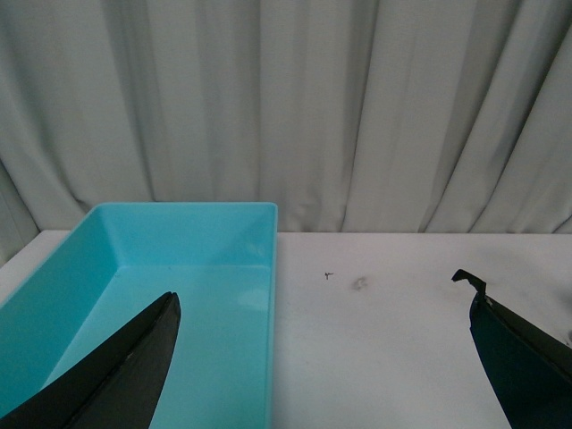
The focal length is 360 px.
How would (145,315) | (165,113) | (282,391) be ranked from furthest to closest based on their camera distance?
(165,113)
(282,391)
(145,315)

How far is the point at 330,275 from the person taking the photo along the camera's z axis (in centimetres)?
51.5

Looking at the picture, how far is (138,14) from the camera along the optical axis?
16.46 inches

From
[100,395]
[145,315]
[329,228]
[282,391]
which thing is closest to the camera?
[100,395]

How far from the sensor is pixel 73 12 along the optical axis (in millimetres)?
401

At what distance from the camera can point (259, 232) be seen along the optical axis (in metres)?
0.497

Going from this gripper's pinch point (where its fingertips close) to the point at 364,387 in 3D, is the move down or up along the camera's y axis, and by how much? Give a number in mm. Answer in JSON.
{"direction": "down", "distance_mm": 151}

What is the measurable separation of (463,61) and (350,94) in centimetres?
14.4

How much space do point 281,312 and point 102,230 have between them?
0.266m

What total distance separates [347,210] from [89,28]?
0.421m

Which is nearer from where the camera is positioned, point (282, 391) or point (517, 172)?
point (282, 391)

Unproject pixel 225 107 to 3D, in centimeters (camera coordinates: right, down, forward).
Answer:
(-8.0, -15.0, 47.6)

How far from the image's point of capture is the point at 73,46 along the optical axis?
1.384 feet

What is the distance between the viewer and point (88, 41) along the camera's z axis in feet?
1.369

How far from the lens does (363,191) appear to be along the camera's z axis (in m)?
0.548

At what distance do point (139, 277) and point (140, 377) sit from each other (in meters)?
0.459

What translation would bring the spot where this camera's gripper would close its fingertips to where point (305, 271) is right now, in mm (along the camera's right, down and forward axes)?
(20, 54, 423)

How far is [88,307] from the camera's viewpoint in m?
0.442

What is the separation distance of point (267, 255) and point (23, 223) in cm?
40.0

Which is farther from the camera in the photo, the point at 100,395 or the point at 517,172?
the point at 517,172

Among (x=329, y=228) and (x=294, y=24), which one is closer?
(x=294, y=24)

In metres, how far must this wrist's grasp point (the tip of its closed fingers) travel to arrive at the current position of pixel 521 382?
0.052

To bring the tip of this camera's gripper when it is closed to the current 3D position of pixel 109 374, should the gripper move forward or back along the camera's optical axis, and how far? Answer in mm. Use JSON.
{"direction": "back", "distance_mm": 34}

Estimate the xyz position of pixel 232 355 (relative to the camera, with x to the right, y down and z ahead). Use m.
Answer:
(-0.058, 0.149, 0.392)

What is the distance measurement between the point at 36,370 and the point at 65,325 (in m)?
0.056

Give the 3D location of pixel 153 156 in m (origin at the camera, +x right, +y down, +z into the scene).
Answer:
(-0.194, -0.092, 0.520)

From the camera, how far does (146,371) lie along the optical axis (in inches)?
3.17
